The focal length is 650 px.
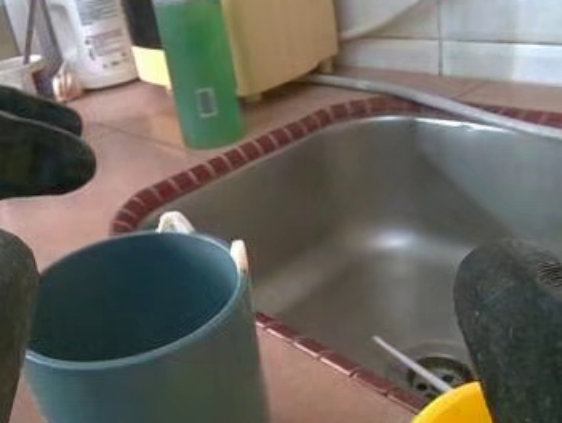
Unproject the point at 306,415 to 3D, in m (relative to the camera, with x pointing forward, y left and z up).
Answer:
(0.281, -0.011, -0.089)

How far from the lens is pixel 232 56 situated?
2.072ft

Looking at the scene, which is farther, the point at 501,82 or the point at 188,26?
the point at 501,82

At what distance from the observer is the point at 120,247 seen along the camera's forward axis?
243 millimetres

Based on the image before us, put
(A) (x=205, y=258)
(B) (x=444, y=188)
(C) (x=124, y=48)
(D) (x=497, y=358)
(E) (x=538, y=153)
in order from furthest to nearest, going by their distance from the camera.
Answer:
(C) (x=124, y=48) > (B) (x=444, y=188) > (E) (x=538, y=153) > (A) (x=205, y=258) > (D) (x=497, y=358)

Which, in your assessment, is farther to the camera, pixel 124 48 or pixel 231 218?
pixel 124 48

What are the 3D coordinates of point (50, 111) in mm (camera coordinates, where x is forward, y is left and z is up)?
(259, 96, 42)

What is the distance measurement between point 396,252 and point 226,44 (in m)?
0.267

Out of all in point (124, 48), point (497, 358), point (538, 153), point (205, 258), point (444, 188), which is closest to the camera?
point (497, 358)

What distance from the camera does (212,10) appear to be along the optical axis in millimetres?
558

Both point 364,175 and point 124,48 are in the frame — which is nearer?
point 364,175

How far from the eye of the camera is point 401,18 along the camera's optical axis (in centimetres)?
70.2

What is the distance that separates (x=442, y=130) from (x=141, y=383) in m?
0.486

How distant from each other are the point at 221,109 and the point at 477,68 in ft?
0.858

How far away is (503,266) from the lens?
0.297ft

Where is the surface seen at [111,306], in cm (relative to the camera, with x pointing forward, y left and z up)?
(24.7, 6.7, -3.7)

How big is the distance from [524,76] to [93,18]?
1.763 feet

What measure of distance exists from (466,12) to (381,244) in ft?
0.785

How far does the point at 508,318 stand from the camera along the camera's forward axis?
8.6 cm

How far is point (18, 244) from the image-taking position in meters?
0.090

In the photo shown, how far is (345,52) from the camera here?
77.2 cm

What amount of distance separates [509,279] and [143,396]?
0.124 m

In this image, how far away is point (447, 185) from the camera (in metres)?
0.628
